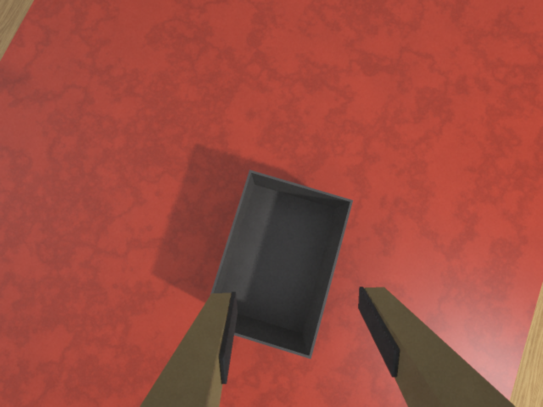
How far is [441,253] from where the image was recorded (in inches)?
18.37

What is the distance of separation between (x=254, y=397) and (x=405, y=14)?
0.691m

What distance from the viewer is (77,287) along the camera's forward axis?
45.6cm

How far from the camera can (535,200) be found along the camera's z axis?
478mm

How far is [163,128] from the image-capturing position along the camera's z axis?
1.604ft

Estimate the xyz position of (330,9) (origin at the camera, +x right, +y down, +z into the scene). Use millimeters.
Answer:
(106, -348, 517)

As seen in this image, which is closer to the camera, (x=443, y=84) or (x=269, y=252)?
(x=269, y=252)

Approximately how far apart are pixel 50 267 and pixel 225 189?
30.3cm

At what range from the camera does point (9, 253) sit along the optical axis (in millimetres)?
462

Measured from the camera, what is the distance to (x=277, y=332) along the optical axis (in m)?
0.414

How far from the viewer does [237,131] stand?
1.605 feet

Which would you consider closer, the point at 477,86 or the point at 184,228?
the point at 184,228

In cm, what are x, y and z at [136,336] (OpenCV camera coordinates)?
(-21.0, 20.6, 44.8)

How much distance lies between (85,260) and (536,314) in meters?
1.526

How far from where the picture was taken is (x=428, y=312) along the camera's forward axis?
0.455m

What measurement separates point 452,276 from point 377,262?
0.121m

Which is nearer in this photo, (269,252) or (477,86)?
(269,252)
